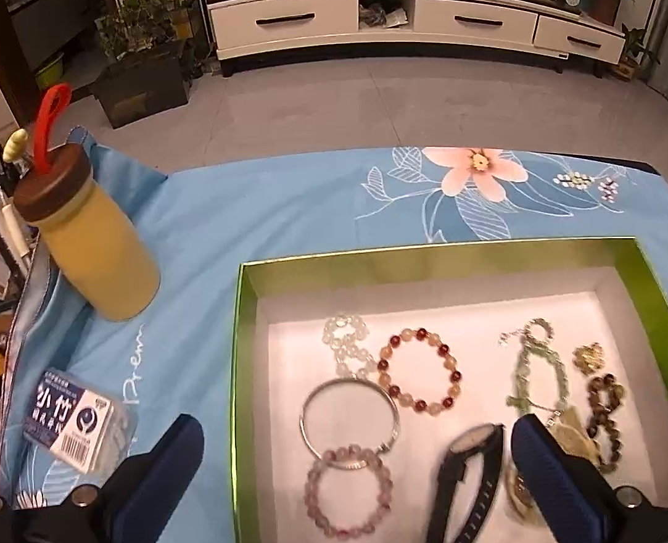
- Does the spot at (x=564, y=111) fall at a range of less than 38 inches from the camera? Answer in JSON.
- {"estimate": false}
- farther from camera: the spot at (x=111, y=289) than the spot at (x=187, y=57)? Answer in JSON.
- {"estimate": false}
- Need the closer of the spot at (x=535, y=295) and the spot at (x=234, y=445) to the camera. Answer in JSON.
- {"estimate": "spot at (x=234, y=445)"}
- Check the photo: how much farther is the spot at (x=404, y=167) than the spot at (x=86, y=490), in inches? Answer in JSON.
- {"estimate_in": 11.9}
- How far do you reckon the spot at (x=404, y=167) is from the spot at (x=86, y=490), in inches? Answer in JSON.
- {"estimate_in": 14.2}
- how far away is the spot at (x=111, y=289) from the spot at (x=234, y=445)
(in inches) Answer in JSON.
- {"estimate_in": 7.0}
- Checking: how far is the spot at (x=187, y=57) from the spot at (x=564, y=111), in inches? Answer in JSON.
- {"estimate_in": 65.1}
